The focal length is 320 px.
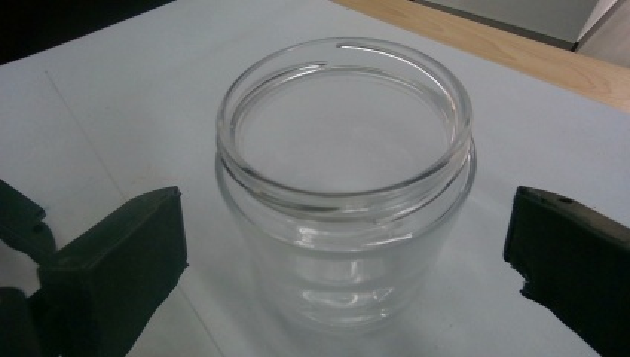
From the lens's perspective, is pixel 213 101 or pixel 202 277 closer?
pixel 202 277

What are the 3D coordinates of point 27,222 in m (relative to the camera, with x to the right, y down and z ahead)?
(-0.111, 0.017, 0.124)

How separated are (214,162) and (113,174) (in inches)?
2.88

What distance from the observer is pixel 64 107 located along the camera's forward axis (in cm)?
28.7

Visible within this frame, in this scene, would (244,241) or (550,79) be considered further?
(550,79)

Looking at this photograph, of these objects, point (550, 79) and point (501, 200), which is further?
point (550, 79)

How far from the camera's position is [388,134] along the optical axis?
0.777ft

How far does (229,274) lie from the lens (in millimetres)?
176

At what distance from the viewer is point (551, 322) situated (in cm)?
14.8

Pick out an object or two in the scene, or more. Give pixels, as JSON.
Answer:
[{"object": "open glass jar", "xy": [345, 185]}]

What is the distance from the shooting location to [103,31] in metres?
0.374

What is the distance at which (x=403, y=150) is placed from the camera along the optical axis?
8.84 inches

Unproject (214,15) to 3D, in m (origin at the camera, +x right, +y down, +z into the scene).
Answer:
(-0.119, -0.194, 0.384)

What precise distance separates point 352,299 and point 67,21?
0.464 meters

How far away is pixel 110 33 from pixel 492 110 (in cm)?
40.8

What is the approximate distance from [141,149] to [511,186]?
0.259 meters

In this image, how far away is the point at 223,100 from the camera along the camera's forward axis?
0.872 ft

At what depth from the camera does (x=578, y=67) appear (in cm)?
29.3
